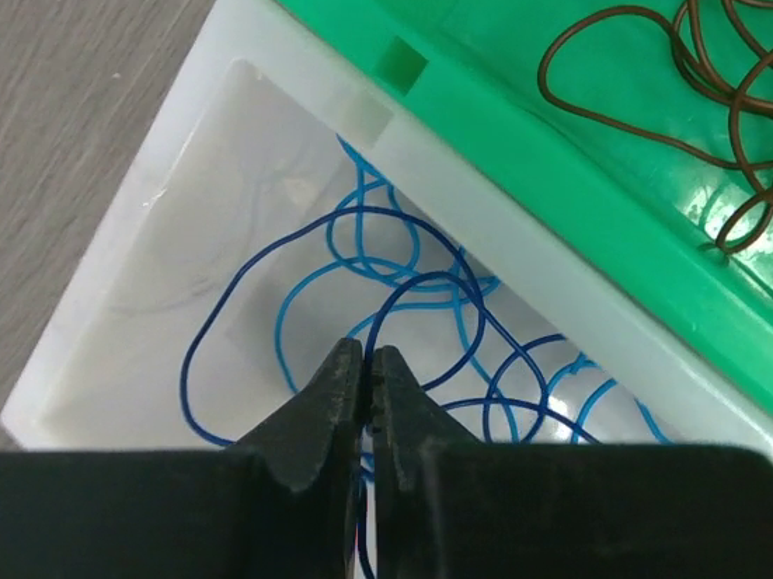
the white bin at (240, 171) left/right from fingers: Left by 0.026 m.
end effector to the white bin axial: 0.019 m.
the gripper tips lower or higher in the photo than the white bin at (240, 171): Lower.
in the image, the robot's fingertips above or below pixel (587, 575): Above.
